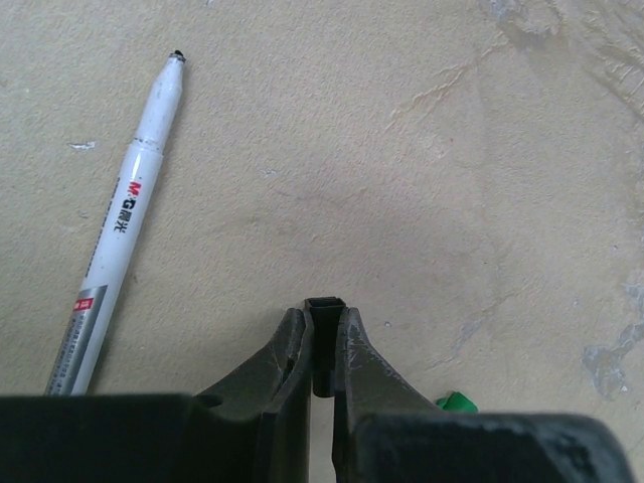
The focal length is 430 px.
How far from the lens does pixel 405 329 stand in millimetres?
167

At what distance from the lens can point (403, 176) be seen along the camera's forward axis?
0.159 meters

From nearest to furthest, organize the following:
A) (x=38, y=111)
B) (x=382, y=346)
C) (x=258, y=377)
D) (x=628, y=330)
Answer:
(x=258, y=377) < (x=38, y=111) < (x=382, y=346) < (x=628, y=330)

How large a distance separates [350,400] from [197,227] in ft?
0.293

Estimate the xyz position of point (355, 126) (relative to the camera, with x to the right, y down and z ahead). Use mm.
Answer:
(12, -41, 153)

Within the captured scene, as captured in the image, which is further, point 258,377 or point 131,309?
point 131,309

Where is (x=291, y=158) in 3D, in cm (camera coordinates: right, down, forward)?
(-1.0, -2.8, 14.8)

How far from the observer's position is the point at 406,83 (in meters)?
0.156

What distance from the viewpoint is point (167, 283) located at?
0.469 ft

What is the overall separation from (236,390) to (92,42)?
0.112m

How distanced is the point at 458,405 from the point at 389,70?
5.03 inches

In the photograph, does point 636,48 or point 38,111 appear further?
point 636,48

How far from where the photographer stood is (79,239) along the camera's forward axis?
0.135 m

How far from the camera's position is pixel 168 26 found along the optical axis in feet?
0.442

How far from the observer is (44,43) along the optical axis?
127mm

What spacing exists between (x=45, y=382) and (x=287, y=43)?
0.131 m

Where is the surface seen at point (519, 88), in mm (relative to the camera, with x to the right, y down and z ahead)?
(79, -61, 168)

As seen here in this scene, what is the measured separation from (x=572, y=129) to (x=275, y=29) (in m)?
0.128

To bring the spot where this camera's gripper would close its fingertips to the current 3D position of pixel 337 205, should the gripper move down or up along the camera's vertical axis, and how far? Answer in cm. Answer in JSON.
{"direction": "up", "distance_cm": 3.8}

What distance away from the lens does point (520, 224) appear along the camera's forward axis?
6.90 inches

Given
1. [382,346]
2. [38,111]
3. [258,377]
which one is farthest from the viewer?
[382,346]

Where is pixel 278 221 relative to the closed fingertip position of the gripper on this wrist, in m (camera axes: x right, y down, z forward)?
(-0.017, -0.032, 0.001)

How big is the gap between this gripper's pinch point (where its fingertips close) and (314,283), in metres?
0.014

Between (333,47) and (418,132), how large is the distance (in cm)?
4.2

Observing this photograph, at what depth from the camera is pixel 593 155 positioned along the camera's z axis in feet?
0.594

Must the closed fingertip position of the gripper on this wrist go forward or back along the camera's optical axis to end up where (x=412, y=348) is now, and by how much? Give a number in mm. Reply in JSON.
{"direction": "forward", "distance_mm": 20}

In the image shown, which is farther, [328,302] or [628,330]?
[628,330]
